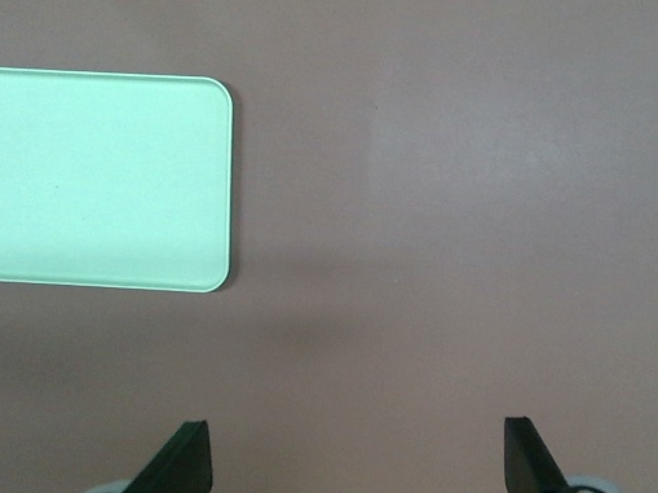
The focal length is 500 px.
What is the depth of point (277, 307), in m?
0.644
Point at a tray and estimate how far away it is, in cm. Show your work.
Pixel: (101, 170)
Opposite edges: (95, 285), (105, 74)
Span in the image = √((105 - 95)² + (285 - 74)²) = 211 px
Physical span ≈ 26.7 cm
Distance from the camera = focal length · physical span / span in the image = 500 · 26.7 / 211 = 63.3 cm
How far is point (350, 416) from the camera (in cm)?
65.8
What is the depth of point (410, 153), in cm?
61.9
